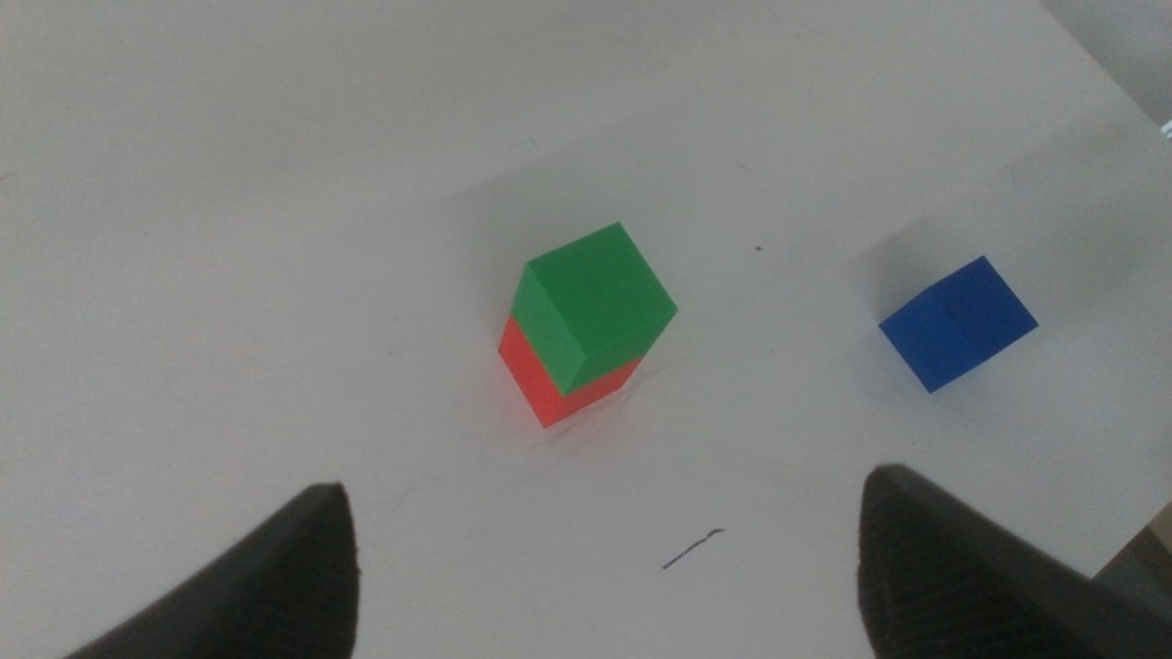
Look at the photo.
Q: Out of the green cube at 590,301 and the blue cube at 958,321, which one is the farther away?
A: the blue cube
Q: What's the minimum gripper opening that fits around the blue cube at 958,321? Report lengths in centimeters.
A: about 4.8 cm
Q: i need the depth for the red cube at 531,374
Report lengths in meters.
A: about 0.402 m
